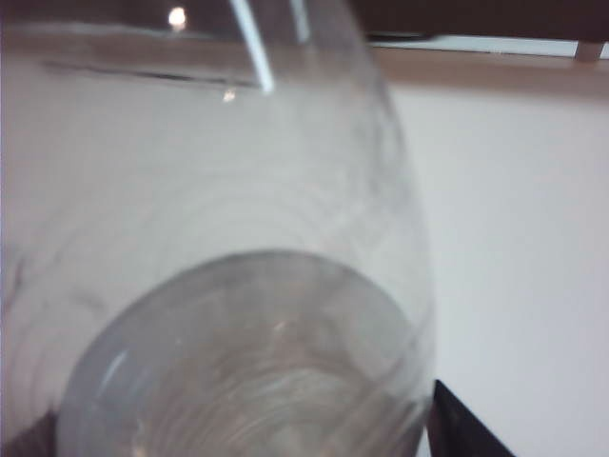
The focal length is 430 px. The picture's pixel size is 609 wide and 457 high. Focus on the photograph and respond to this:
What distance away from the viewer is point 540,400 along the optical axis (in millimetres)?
194

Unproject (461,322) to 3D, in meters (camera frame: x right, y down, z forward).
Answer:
(0.080, 0.050, 0.229)

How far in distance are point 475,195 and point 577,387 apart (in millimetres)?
145

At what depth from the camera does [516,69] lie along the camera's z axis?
1.489 feet

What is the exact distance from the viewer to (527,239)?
26.9 cm

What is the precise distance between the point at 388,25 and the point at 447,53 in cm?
7.6

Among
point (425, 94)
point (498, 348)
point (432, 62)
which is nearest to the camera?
point (498, 348)

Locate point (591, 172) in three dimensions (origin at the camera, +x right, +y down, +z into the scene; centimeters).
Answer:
(20.3, -3.9, 31.3)

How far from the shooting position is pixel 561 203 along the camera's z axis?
291 mm

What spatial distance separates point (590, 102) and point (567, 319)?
0.26 meters

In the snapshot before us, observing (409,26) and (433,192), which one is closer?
(433,192)

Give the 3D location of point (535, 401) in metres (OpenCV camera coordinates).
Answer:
(0.101, 0.078, 0.194)

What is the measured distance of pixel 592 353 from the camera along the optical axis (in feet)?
0.68

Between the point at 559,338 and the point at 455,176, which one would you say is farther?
the point at 455,176

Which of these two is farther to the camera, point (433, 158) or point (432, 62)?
point (432, 62)

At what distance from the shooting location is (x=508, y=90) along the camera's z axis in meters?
0.42

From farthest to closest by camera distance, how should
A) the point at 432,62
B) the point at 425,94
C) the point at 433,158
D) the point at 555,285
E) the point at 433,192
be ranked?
the point at 432,62 > the point at 425,94 > the point at 433,158 > the point at 433,192 > the point at 555,285

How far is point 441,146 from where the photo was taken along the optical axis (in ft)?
1.18

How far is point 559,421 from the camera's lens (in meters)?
0.19

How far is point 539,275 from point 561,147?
0.15 metres

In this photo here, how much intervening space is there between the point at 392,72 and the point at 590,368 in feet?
1.21

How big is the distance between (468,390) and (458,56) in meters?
0.41

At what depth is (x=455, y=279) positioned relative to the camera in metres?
0.25
